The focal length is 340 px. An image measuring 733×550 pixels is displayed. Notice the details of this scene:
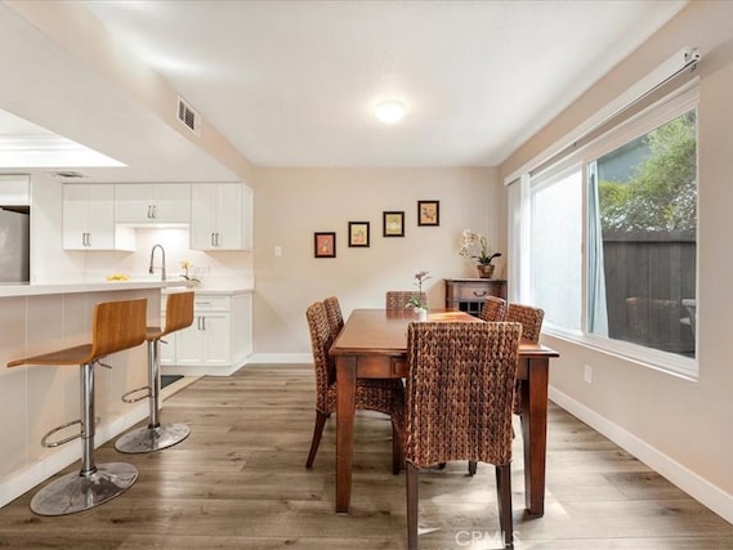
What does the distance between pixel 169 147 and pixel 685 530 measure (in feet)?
13.1

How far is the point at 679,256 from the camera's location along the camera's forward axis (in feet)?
6.13

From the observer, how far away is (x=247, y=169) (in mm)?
4053

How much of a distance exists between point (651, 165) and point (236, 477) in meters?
3.03

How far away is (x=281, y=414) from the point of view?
2707 millimetres

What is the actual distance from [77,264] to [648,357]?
5645mm

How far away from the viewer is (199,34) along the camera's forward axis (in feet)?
6.31

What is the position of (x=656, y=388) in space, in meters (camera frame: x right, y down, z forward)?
(1.64, 0.64, 1.91)

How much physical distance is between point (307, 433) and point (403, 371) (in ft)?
4.08

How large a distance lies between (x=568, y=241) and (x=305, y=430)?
2.65 meters

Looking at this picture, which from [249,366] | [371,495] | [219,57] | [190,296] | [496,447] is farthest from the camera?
[249,366]

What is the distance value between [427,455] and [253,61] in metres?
2.41

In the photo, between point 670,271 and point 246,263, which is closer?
point 670,271

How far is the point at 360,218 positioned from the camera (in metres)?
4.29

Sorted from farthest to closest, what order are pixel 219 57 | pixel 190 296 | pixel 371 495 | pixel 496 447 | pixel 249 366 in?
pixel 249 366 → pixel 190 296 → pixel 219 57 → pixel 371 495 → pixel 496 447

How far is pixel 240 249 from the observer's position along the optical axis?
4034 millimetres

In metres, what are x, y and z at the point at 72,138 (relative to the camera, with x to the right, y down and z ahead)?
(-2.26, -1.05, 2.64)

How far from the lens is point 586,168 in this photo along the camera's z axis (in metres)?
2.62

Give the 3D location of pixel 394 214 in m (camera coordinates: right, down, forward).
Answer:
(0.36, -0.76, 4.28)

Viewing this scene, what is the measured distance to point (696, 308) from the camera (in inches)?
68.6

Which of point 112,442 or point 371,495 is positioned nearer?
point 371,495

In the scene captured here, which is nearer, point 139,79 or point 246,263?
point 139,79

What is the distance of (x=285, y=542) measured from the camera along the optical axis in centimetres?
140
